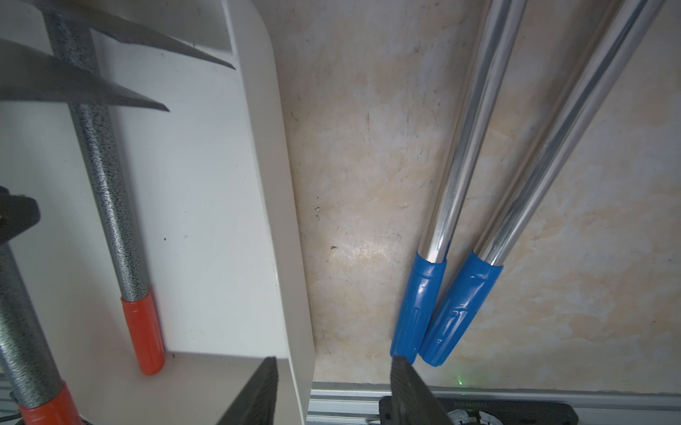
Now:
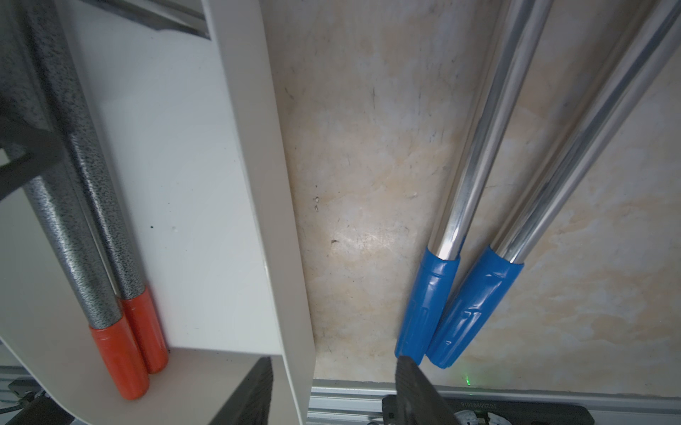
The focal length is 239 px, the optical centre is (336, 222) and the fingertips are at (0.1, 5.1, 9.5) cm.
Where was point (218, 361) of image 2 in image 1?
[220, 365]
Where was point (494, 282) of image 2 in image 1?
[478, 283]
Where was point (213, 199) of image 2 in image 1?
[224, 210]
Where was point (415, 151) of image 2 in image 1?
[404, 166]
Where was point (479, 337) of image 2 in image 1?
[467, 337]
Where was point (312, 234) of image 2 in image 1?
[313, 241]
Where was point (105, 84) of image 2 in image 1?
[131, 109]
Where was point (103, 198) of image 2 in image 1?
[119, 207]
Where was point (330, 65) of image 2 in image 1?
[330, 94]
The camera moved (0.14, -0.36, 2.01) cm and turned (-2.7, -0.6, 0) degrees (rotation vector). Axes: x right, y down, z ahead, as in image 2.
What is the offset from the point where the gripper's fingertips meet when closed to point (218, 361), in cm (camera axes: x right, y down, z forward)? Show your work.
In image 1: (220, 365)
Lens distortion: small
Corrected for the turn = (220, 365) rotated by (2.7, 0.6, 0) degrees = (226, 349)
Shift in y = 349 - 361 = -12 px
Pixels from centre = 349 - 222 = 127 px
Depth = (focal length * move down - pixels from centre * move ahead) / shift = (239 * (-0.36) - 127 * 2.01) / (-12) = (-86.04 - 255.27) / (-12) = -341.31 / (-12) = 28.4 cm
Right of the camera ~ -14.1 cm
Down from the camera ~ 15.4 cm
From the fingertips = (right, down, depth) - fingertips = (-14.1, 15.4, 28.4) - (0.1, 5.1, 9.5) = (-14.2, 10.3, 18.9) cm
If I closed now, would that point be between the fingertips? no
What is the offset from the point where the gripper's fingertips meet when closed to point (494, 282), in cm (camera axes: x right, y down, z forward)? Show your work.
In image 1: (478, 283)
Lens distortion: small, but non-square pixels can throw off triangulation
Depth by eye ~ 16.9 cm
Right of the camera ~ 11.2 cm
Down from the camera ~ 4.0 cm
From the fingertips = (right, down, depth) - fingertips = (11.2, 4.0, 16.9) - (0.1, 5.1, 9.5) = (11.1, -1.1, 7.4) cm
If I closed now, would that point be between the fingertips? no
